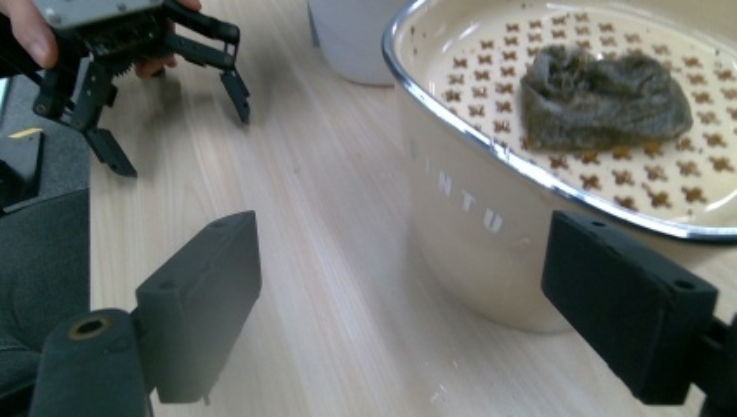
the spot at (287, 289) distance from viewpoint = 227 millimeters
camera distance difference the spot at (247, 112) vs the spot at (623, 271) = 224 millimeters
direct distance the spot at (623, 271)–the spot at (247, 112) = 279 millimeters
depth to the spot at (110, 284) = 239 millimeters
